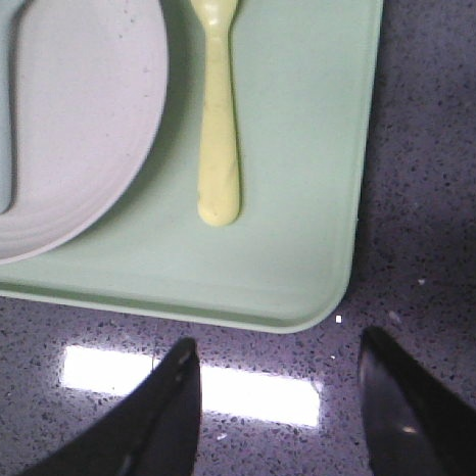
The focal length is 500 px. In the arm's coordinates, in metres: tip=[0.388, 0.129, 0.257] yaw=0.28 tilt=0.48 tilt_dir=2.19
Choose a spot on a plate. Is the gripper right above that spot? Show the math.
Plate: at (90, 58)
Going straight down, the gripper lands at: (333, 320)
Error right in the image ≈ -0.125 m
Error up in the image ≈ 0.142 m
Image right, in the arm's axes = (cos(yaw), sin(yaw)) = (cos(0.28), sin(0.28)) = (0.961, 0.276)
Image up, in the arm's axes = (-sin(yaw), cos(yaw)) = (-0.276, 0.961)
Move = error right × image right + error up × image up = -0.125 × (0.961, 0.276) + 0.142 × (-0.276, 0.961) = (-0.159, 0.102) m
New position = tip + move = (0.388, 0.129) + (-0.159, 0.102) = (0.229, 0.231) m
Length of the move = √((-0.159)² + 0.102²) = 0.189 m
Lined up (within 0.02 m)? 0.189 ≥ 0.02, so no
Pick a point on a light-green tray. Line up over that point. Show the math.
Light-green tray: at (272, 271)
Going straight down, the gripper lands at: (333, 320)
Error right in the image ≈ -0.030 m
Error up in the image ≈ 0.025 m
Image right, in the arm's axes = (cos(yaw), sin(yaw)) = (cos(0.28), sin(0.28)) = (0.961, 0.276)
Image up, in the arm's axes = (-sin(yaw), cos(yaw)) = (-0.276, 0.961)
Move = error right × image right + error up × image up = -0.030 × (0.961, 0.276) + 0.025 × (-0.276, 0.961) = (-0.036, 0.016) m
New position = tip + move = (0.388, 0.129) + (-0.036, 0.016) = (0.352, 0.145) m
Length of the move = √((-0.036)² + 0.016²) = 0.039 m
Already lined up (within 0.02 m)? 0.039 ≥ 0.02, so no
